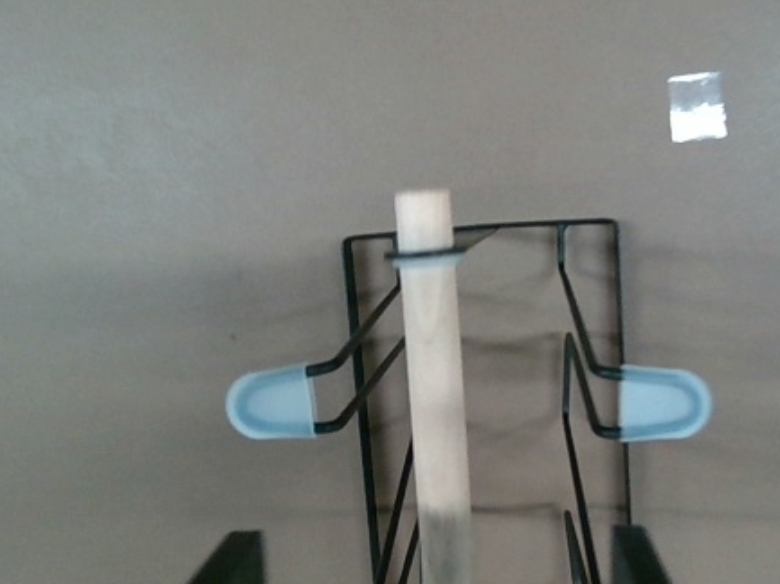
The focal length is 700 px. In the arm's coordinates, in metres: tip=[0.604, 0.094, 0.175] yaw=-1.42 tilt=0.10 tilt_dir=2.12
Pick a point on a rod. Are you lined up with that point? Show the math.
Rod: at (436, 442)
Spot straight below the gripper: (445, 532)
Offset right in the image ≈ -0.001 m
Offset up in the image ≈ 0.023 m
Image right, in the arm's axes = (cos(yaw), sin(yaw)) = (cos(-1.42), sin(-1.42)) = (0.150, -0.989)
Image up, in the arm's axes = (-sin(yaw), cos(yaw)) = (0.989, 0.150)
Move = offset right × image right + offset up × image up = -0.001 × (0.150, -0.989) + 0.023 × (0.989, 0.150) = (0.023, 0.004) m
New position = tip + move = (0.604, 0.094) + (0.023, 0.004) = (0.627, 0.098) m
Distance to move = √(0.023² + 0.004²) = 0.023 m
Lined up (within 0.02 m)? 0.023 ≥ 0.02, so no
